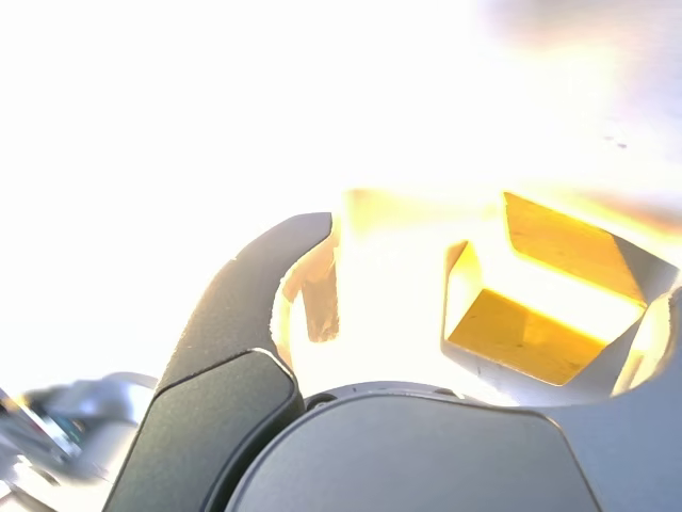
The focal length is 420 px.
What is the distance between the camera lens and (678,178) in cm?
12.4

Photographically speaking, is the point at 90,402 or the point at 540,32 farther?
the point at 90,402

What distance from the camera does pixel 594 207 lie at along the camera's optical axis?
0.137 meters

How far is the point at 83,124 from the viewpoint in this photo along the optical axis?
0.174 m

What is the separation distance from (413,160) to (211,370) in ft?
0.335

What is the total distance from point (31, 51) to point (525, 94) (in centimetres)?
18.4

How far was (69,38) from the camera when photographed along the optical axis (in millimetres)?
155

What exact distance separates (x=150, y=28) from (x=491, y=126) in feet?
0.399

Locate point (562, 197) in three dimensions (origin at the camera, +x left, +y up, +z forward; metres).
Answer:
(-0.075, 0.020, 0.138)

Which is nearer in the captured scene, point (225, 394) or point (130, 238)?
point (225, 394)

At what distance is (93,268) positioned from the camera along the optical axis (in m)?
0.227

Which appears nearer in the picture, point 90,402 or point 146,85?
point 146,85

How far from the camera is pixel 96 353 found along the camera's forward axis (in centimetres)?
27.6

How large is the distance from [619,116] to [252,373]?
0.410 ft

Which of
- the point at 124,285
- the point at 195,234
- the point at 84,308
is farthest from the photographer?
the point at 84,308

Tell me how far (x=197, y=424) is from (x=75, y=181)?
176 millimetres

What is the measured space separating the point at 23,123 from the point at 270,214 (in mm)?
119

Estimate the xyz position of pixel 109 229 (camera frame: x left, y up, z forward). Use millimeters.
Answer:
(114, 13, 206)

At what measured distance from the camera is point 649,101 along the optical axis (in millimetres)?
114

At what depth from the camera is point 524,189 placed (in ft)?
0.458

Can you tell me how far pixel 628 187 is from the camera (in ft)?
0.428

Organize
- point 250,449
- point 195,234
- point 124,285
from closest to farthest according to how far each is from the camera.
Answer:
1. point 250,449
2. point 195,234
3. point 124,285

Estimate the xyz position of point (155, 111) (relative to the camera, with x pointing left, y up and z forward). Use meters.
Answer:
(0.072, 0.057, 0.162)
